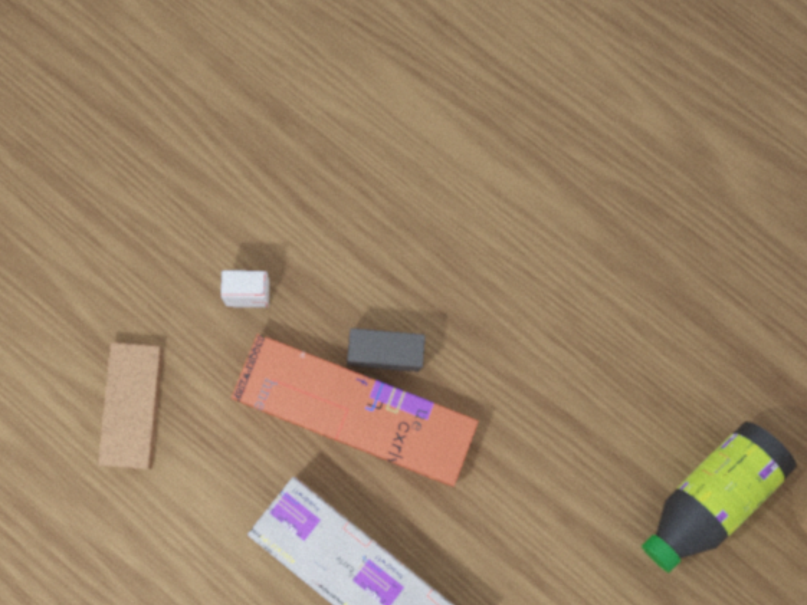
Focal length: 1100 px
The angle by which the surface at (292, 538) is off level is 0 degrees.
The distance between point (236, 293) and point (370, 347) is 11.7 cm.
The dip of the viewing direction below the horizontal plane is 80 degrees.
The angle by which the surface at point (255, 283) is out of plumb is 90 degrees.
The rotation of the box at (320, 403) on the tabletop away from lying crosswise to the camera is 21 degrees.
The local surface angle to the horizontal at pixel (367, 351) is 0 degrees.
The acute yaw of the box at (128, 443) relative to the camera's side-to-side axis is 86 degrees.
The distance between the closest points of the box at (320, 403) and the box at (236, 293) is 2.7 cm.
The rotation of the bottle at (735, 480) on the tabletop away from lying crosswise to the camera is 44 degrees.
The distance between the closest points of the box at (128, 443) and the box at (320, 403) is 6.4 cm.
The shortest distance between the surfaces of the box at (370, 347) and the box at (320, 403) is 0.5 cm.
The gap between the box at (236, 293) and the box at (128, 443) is 6.5 cm.
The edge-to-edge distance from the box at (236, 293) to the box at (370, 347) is 7.3 cm.
